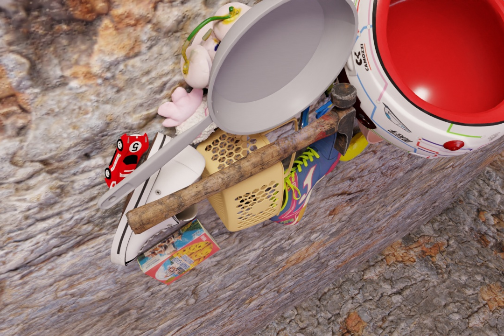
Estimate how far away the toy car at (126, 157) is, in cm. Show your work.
Edges: (144, 133), (110, 188)
Physical span ≈ 8.8 cm
Span in pixels = √((144 - 110)² + (188 - 133)²) = 65 px
Focal length ≈ 430 px
Depth = focal length × physical span / span in pixels = 430 × 8.8 / 65 = 58.2 cm
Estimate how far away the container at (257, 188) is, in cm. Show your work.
Edges: (232, 134), (232, 232)
Physical span ≈ 16.2 cm
Span in pixels = 232 - 134 = 98 px
Depth = focal length × physical span / span in pixels = 430 × 16.2 / 98 = 71.1 cm
